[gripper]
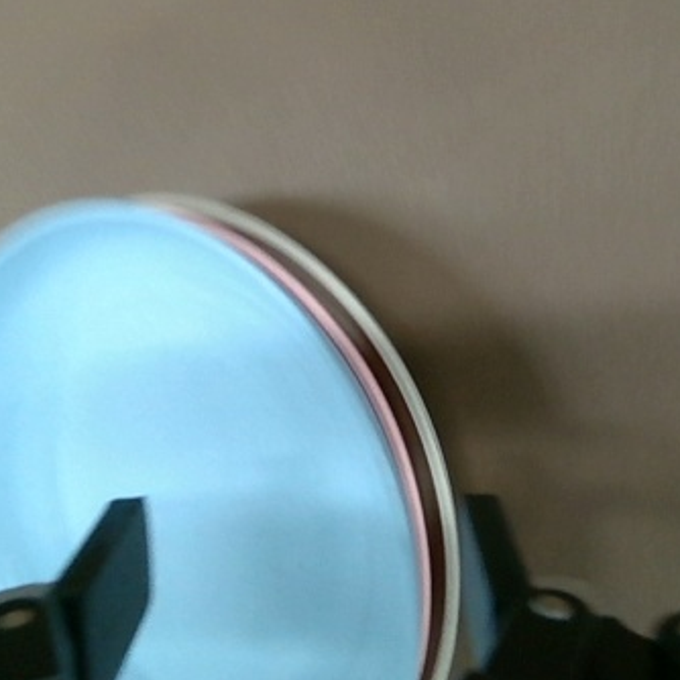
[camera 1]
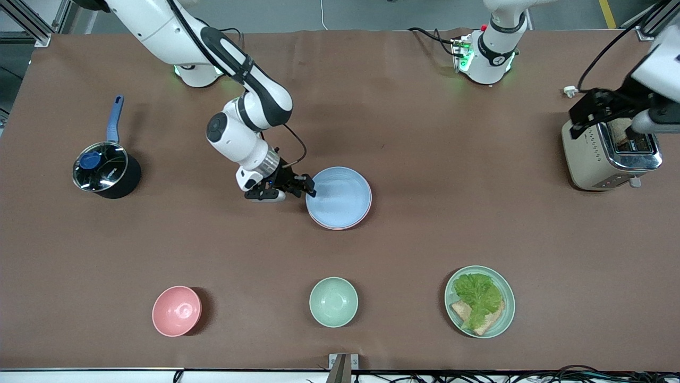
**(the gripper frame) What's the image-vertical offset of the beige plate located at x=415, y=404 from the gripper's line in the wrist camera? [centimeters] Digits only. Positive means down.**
-1.0

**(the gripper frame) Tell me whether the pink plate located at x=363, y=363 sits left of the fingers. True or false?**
False.

